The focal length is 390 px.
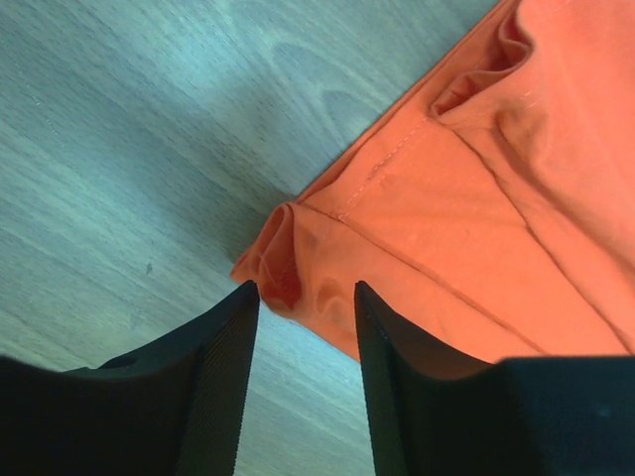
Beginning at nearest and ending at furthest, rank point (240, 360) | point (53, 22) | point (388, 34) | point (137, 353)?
1. point (137, 353)
2. point (240, 360)
3. point (53, 22)
4. point (388, 34)

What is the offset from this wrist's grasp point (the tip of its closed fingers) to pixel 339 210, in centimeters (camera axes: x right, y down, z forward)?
(1.5, -3.1, 2.7)

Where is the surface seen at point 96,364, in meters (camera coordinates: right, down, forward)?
(-0.104, 0.056, 0.179)

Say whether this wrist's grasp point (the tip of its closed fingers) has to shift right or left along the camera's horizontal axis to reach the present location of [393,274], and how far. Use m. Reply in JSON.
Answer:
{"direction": "right", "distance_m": 0.042}

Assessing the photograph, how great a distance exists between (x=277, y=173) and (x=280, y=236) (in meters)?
0.028

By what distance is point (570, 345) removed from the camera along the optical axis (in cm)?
23.5

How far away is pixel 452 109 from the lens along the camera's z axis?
0.512ft

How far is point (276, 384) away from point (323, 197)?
0.103 m

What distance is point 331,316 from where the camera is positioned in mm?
188

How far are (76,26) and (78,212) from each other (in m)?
0.069

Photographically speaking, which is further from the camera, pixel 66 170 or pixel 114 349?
pixel 114 349

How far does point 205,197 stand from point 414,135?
0.095 m

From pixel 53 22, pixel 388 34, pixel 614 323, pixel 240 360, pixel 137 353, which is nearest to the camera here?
pixel 137 353

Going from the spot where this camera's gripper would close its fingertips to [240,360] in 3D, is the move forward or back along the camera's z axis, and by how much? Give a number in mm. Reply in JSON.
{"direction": "back", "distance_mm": 37}

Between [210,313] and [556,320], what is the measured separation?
0.208m

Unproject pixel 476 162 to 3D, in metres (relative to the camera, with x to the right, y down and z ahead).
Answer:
(0.074, -0.039, 0.183)

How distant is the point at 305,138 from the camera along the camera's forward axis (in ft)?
0.542

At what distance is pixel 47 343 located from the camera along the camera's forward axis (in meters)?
0.171

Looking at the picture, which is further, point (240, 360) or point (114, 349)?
point (114, 349)

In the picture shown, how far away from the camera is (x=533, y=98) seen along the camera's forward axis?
14.6cm

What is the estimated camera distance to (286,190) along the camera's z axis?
17.1 cm

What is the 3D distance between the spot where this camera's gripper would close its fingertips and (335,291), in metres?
0.037

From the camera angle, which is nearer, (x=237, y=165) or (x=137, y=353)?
(x=137, y=353)

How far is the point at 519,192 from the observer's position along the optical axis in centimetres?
18.7

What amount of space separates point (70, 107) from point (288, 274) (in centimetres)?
10.5

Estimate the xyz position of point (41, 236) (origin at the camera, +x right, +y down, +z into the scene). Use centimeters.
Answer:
(-11.4, -0.3, 15.6)

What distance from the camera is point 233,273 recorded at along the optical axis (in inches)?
6.95
